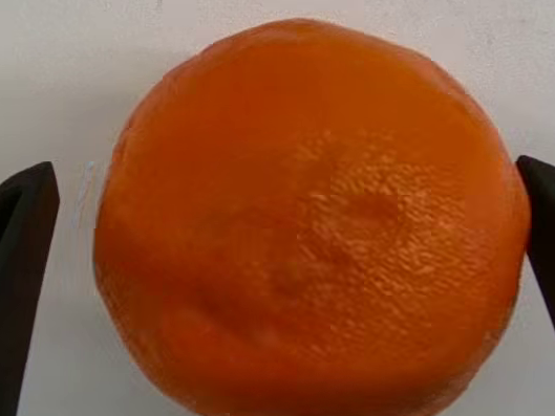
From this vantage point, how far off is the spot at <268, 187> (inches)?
3.6 inches.
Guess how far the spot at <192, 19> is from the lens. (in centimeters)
15.7 centimeters.
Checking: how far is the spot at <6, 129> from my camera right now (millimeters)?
160 millimeters.
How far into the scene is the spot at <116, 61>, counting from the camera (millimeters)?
158 millimeters.
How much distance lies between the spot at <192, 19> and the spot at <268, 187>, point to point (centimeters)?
8.0 centimeters.
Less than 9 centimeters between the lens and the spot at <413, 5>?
No.
